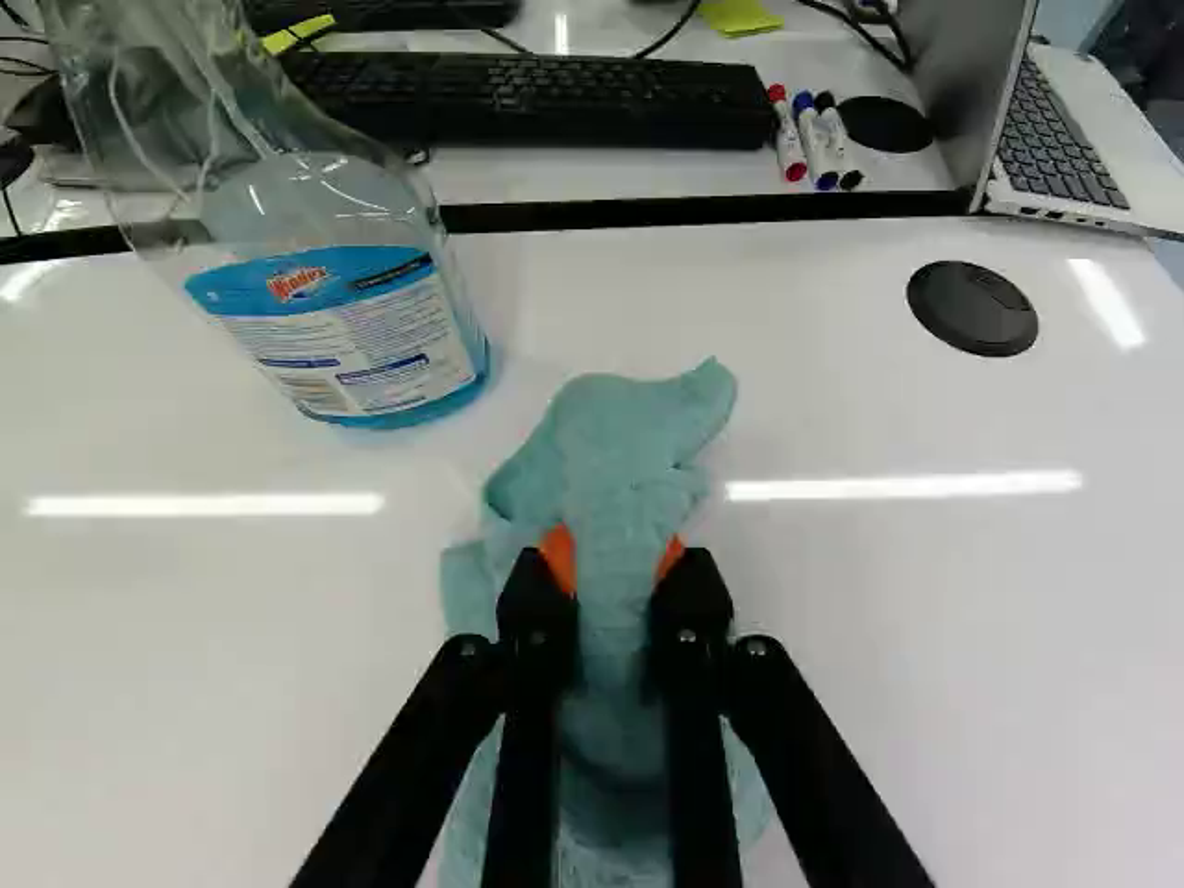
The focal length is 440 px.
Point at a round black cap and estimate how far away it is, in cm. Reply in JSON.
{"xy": [975, 308], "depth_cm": 30.9}
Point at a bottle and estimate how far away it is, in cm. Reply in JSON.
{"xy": [369, 354], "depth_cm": 20.6}
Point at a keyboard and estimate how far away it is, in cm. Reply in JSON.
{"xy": [539, 100], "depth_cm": 35.9}
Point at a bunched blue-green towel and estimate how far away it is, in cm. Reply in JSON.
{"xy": [618, 446], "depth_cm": 15.7}
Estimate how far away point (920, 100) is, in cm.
41.8
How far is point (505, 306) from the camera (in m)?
0.307
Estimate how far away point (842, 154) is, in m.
0.353
